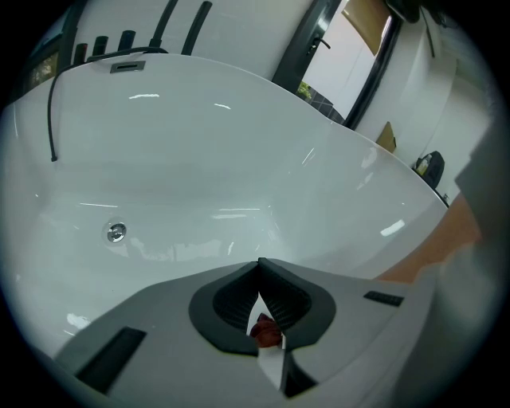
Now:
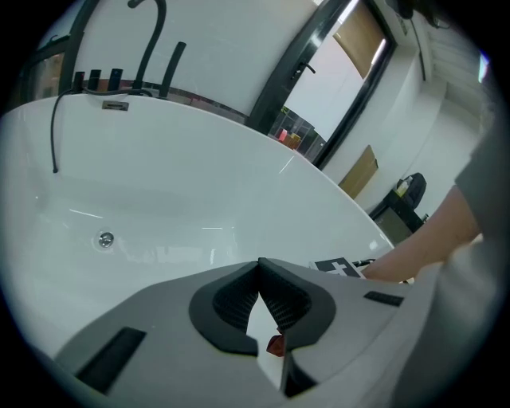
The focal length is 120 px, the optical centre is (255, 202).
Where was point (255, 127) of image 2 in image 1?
hidden
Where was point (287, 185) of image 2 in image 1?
[329, 154]
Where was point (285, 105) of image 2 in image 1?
[303, 80]
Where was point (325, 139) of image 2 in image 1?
[343, 117]
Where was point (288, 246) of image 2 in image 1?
[341, 220]
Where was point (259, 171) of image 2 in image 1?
[298, 140]
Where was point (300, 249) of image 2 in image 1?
[356, 222]
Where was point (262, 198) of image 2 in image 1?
[302, 171]
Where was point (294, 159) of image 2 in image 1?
[332, 128]
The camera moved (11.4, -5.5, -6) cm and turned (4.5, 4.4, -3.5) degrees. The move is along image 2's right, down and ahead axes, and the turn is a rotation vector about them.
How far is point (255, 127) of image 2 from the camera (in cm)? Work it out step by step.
Match in image 1: hidden, so can't triangulate
Depth ~ 78.2 cm
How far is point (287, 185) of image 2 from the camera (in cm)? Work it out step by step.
Match in image 1: (329, 154)
Lens distortion: too large to triangulate
Depth ~ 45.7 cm
